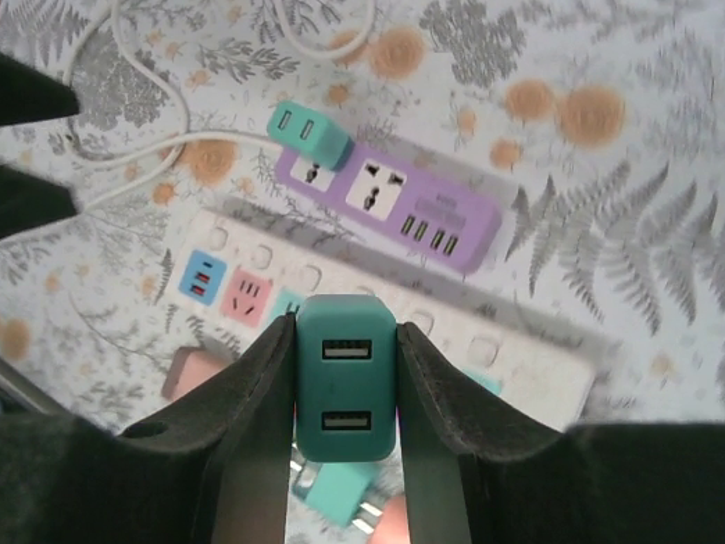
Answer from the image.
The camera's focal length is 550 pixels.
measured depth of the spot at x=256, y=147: 44 cm
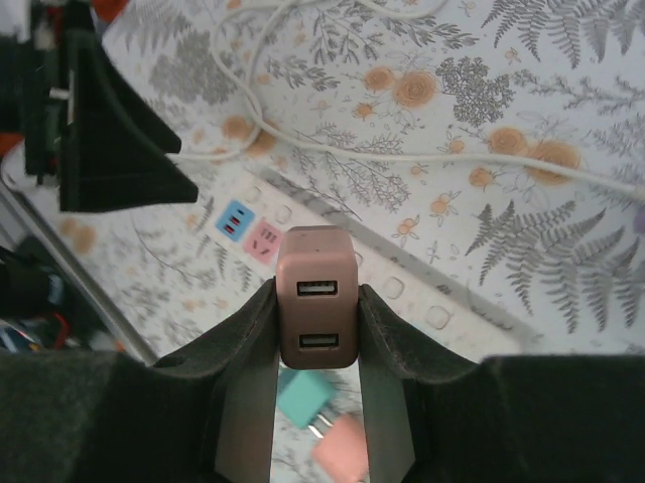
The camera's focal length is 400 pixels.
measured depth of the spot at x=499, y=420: 3 cm
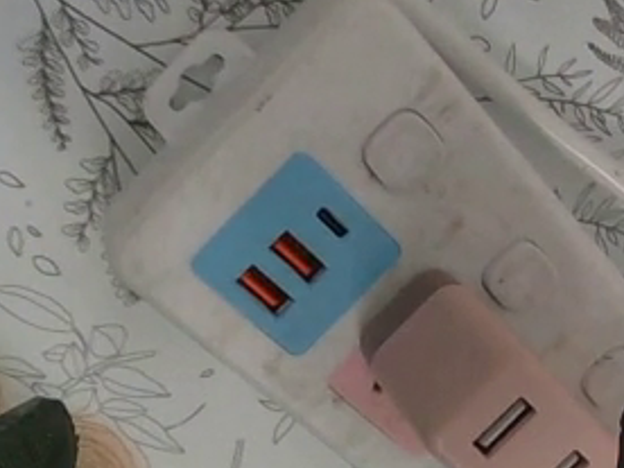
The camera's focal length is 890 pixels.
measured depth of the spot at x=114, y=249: 19 cm
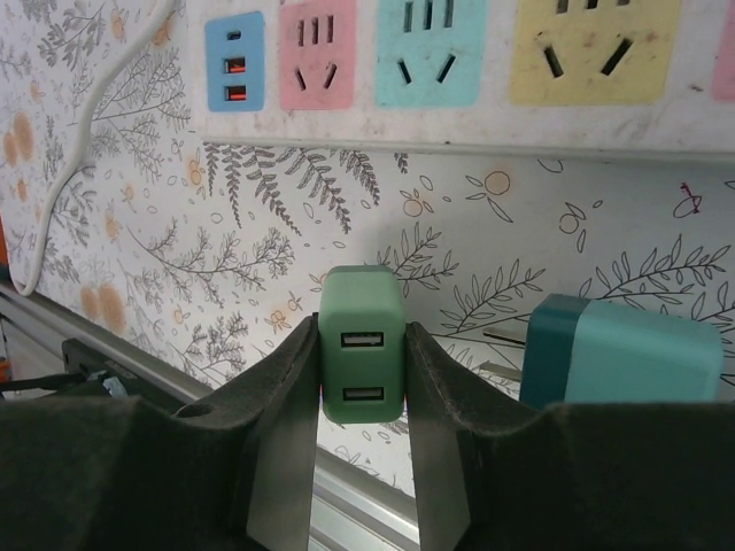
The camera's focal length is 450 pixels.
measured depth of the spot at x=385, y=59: 13 cm
